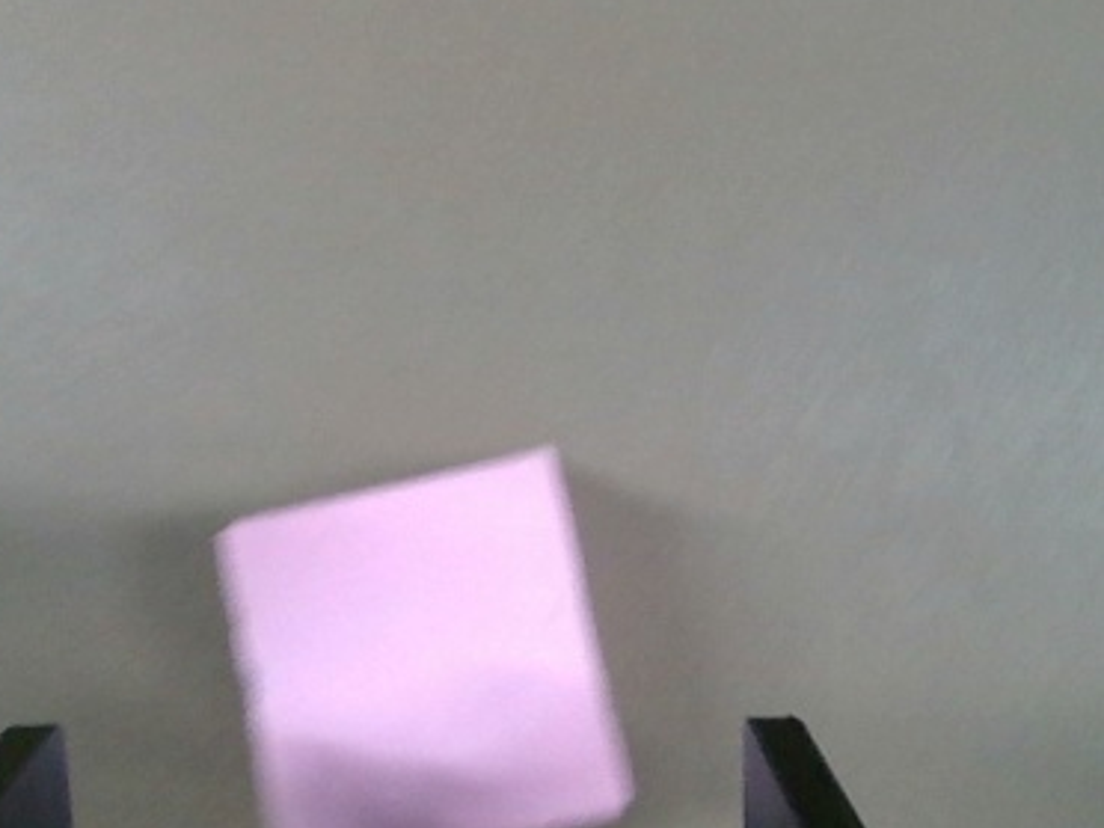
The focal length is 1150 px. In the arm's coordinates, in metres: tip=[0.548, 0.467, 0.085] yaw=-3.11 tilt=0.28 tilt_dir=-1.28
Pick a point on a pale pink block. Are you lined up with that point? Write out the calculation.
Pale pink block: at (414, 630)
Going straight down, the gripper lands at: (434, 701)
Gap right in the picture: about -0.003 m
Gap up in the picture: about 0.012 m
Picture right, in the arm's axes = (cos(yaw), sin(yaw)) = (cos(-3.11), sin(-3.11)) = (-1.000, -0.032)
Picture up, in the arm's axes = (-sin(yaw), cos(yaw)) = (0.032, -1.000)
Move = gap right * picture right + gap up * picture up = -0.003 * (-1.000, -0.032) + 0.012 * (0.032, -1.000) = (0.003, -0.012) m
Goal = tip + move = (0.548, 0.467) + (0.003, -0.012) = (0.551, 0.455) m
Length of the move = sqrt(0.003^2 + (-0.012)^2) = 0.012 m
Lined up (within 0.02 m)? 0.012 < 0.02, so yes
